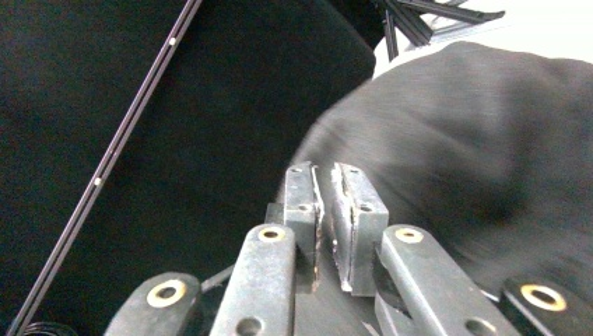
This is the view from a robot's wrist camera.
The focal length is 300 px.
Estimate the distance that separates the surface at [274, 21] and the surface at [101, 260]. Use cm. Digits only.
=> 112
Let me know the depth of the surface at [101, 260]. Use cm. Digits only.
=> 110
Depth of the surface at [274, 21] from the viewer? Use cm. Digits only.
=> 121
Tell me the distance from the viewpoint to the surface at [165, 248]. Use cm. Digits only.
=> 119
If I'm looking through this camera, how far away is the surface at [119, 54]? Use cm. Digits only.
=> 98
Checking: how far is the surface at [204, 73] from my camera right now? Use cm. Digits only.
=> 113
